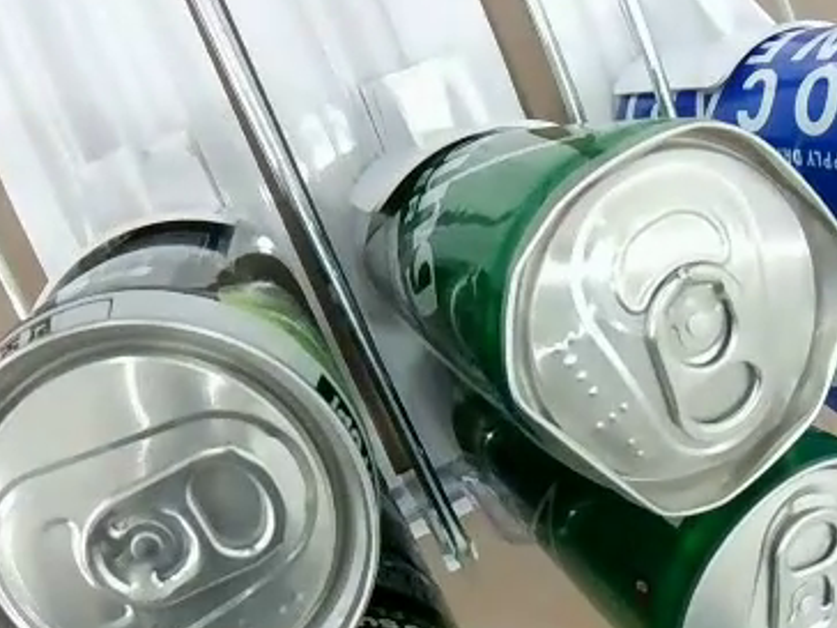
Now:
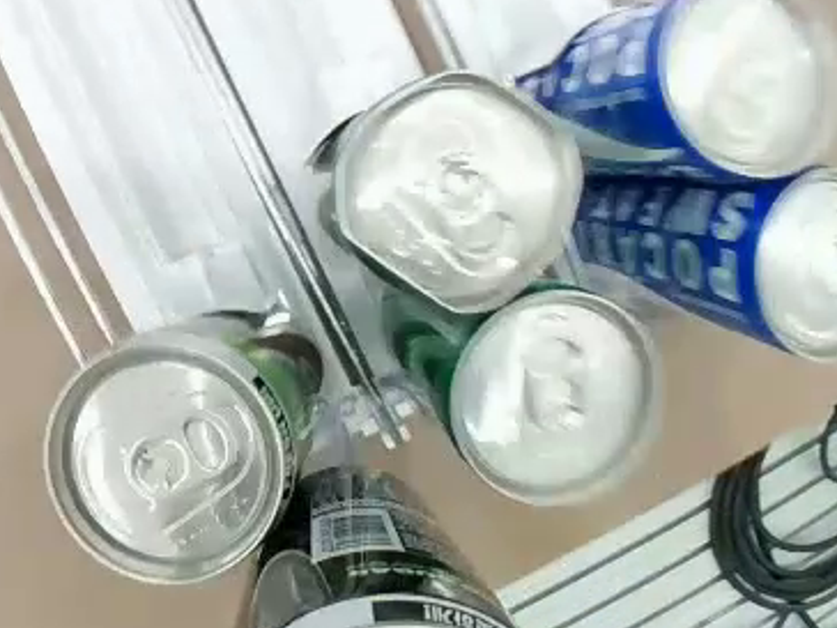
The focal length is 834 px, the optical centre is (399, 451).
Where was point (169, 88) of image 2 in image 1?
[173, 79]
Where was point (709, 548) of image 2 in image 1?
hidden
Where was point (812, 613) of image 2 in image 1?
out of view
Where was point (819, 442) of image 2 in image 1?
out of view
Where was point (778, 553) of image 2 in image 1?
hidden
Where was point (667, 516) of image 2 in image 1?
hidden
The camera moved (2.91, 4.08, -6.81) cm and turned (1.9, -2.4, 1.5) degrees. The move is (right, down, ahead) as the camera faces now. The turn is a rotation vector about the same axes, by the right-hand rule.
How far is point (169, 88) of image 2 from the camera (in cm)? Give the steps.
Match in image 1: (173, 79)
Lens distortion: too large to triangulate
Depth ≈ 27.2 cm
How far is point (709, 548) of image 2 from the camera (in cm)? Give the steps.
Match in image 1: hidden, so can't triangulate
Depth ≈ 55.1 cm
